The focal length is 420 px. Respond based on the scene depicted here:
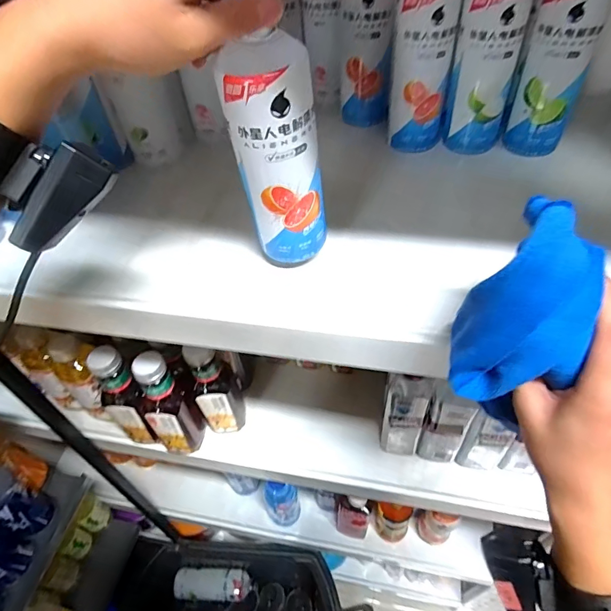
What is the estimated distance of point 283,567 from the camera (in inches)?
43.55

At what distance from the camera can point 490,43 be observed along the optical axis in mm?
443

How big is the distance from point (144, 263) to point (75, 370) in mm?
295

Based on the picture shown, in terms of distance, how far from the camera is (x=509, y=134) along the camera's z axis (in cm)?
52.6

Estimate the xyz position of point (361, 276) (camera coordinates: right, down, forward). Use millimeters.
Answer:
(57, -30, 427)

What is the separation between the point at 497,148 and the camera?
1.773 feet

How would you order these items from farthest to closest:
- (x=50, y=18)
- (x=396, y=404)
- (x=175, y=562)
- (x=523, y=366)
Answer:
(x=175, y=562), (x=396, y=404), (x=523, y=366), (x=50, y=18)

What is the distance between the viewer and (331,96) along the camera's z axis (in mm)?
638

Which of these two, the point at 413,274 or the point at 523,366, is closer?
the point at 523,366

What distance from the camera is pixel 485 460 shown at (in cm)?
62.1

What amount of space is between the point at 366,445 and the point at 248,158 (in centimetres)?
49.7

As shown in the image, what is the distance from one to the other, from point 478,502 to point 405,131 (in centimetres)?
50.5

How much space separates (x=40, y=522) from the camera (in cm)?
72.7

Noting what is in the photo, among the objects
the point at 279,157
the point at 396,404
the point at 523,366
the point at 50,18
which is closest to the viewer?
the point at 50,18

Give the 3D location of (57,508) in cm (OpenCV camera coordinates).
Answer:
(-45.7, 37.5, 77.5)

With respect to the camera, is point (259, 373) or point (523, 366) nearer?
point (523, 366)

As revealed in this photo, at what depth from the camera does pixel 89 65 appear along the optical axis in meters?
0.221

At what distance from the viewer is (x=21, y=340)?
0.612m

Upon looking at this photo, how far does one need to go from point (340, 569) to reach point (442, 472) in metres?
0.791

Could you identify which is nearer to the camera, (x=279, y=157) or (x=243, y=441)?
(x=279, y=157)

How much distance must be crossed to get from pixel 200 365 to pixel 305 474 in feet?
0.839

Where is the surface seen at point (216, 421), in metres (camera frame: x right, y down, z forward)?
(-0.138, 0.179, 0.647)

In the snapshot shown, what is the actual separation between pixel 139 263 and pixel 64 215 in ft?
0.624
